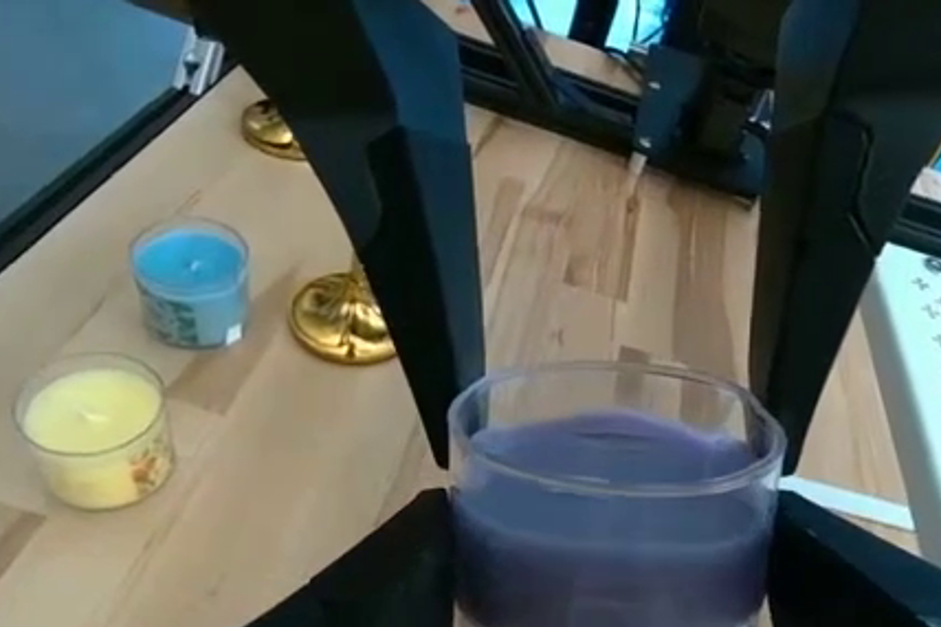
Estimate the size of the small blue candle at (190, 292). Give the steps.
Actual size ≈ 6.4 cm
Edges: (190, 221), (190, 346)
Apparent size = 346 − 221 = 125 px
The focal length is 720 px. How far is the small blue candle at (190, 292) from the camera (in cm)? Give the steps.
Depth = focal length × actual size ÷ apparent size = 720 × 6.4 ÷ 125 = 36.9 cm
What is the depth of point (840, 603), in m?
0.08
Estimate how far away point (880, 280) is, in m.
0.27
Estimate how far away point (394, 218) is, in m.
0.10
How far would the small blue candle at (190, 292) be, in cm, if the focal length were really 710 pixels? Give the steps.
Depth = focal length × actual size ÷ apparent size = 710 × 6.4 ÷ 125 = 36.4 cm
